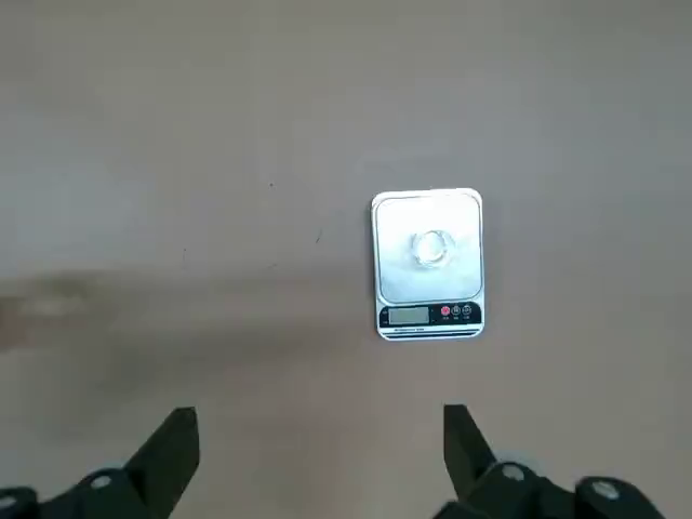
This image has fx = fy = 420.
Input: what's the in-plane offset to the scale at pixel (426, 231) from the tool tip's line
Give it in cm.
Output: 11.1 to the right, 4.7 up
Input: Along the approach axis, how far is the scale ahead of the jaws, in cm? Just the number.
Output: 40.2
